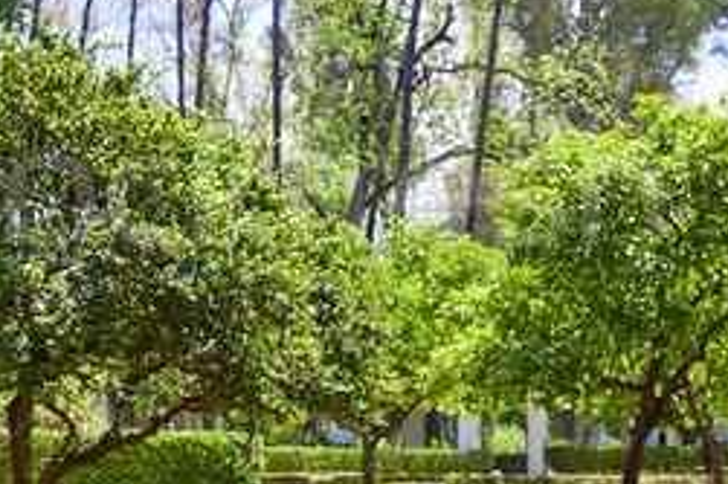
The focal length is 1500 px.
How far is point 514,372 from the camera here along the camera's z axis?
19.1 meters

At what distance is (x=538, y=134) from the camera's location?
117 feet

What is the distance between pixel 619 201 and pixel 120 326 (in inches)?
398

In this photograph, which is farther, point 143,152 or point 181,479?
point 181,479

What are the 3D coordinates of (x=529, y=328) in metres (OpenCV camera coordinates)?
(2.09, 1.10, 19.38)

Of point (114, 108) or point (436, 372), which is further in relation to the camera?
point (436, 372)

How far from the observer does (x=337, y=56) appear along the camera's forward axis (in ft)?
129

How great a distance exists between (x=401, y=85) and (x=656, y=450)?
13.2 metres

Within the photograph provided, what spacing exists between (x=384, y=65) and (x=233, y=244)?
1066 inches

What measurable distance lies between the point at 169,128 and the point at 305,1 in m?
27.1

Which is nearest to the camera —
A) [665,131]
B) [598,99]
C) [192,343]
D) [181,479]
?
[192,343]

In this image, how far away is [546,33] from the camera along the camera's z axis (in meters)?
38.3

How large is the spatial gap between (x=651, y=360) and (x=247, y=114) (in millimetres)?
21321

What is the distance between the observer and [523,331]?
1943cm

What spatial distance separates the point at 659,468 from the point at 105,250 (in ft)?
101

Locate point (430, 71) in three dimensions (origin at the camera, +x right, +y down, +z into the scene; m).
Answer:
(1.62, -4.19, 36.79)

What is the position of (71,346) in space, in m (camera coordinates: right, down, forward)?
(-2.06, 0.74, 10.50)

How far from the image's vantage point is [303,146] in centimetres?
3845

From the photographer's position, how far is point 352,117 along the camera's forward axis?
36.1 meters

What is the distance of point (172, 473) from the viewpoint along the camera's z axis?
84.7 ft

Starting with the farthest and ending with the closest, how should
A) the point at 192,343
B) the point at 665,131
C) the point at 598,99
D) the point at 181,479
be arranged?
1. the point at 598,99
2. the point at 181,479
3. the point at 665,131
4. the point at 192,343

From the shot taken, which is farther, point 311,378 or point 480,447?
point 480,447

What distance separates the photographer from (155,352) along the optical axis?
10747mm
